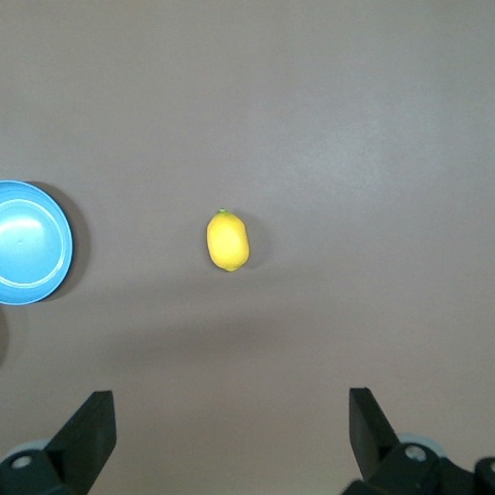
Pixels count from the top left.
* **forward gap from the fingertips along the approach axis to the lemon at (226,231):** 0.412 meters
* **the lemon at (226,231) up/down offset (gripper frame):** 0.038 meters up
